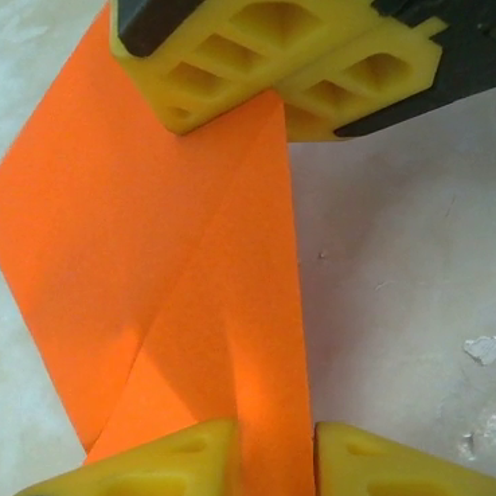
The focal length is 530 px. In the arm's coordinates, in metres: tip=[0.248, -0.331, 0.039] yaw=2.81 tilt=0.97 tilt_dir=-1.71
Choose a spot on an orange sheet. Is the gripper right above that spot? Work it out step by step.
Orange sheet: pixel (141, 242)
Going straight down, the gripper lands at: (276, 447)
Gap right in the picture ≈ -0.030 m
Gap up in the picture ≈ 0.044 m
Picture right, in the arm's axes = (cos(yaw), sin(yaw)) = (cos(2.81), sin(2.81)) = (-0.946, 0.326)
Picture up, in the arm's axes = (-sin(yaw), cos(yaw)) = (-0.326, -0.946)
Move = gap right × picture right + gap up × picture up = -0.030 × (-0.946, 0.326) + 0.044 × (-0.326, -0.946) = (0.014, -0.051) m
New position = tip + move = (0.248, -0.331) + (0.014, -0.051) = (0.262, -0.382) m
Distance to move = √(0.014² + (-0.051)²) = 0.053 m
Lined up (within 0.02 m)? 0.053 ≥ 0.02, so no
